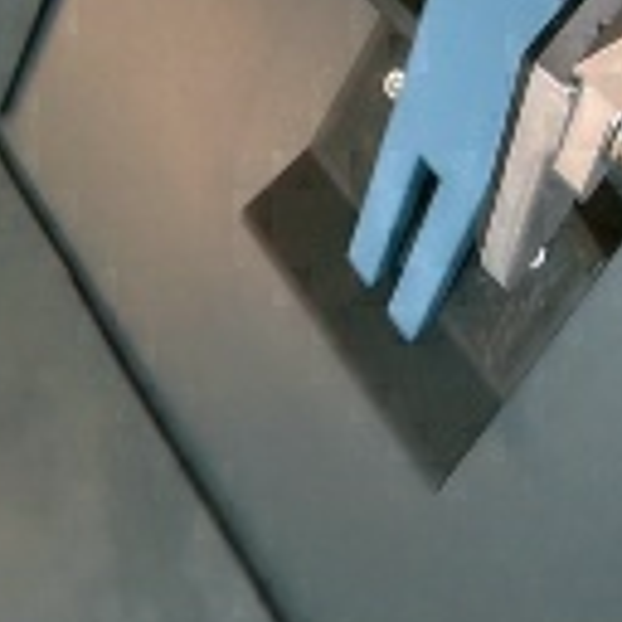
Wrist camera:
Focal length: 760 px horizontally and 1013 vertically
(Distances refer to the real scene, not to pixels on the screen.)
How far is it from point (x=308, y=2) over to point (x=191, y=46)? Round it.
About 7 centimeters.
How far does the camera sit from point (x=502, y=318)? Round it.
About 31 centimeters.
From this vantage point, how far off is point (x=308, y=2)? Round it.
About 34 centimeters.
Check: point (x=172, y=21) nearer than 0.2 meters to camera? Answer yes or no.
No.
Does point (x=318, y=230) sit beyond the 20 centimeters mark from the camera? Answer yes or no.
Yes.
